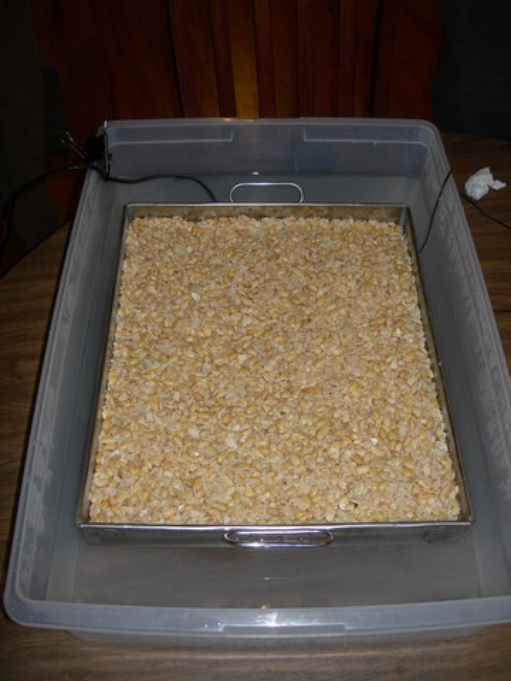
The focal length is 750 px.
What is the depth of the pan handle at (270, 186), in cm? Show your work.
Endpoints: (228, 192), (304, 193)
True size ≈ 9.4 cm
Size in the image = sqrt((304 - 228)^2 + (193 - 192)^2) = 76 px
Distance from the camera = focal length * true size / size in the image = 750 * 9.4 / 76 = 92.8 cm
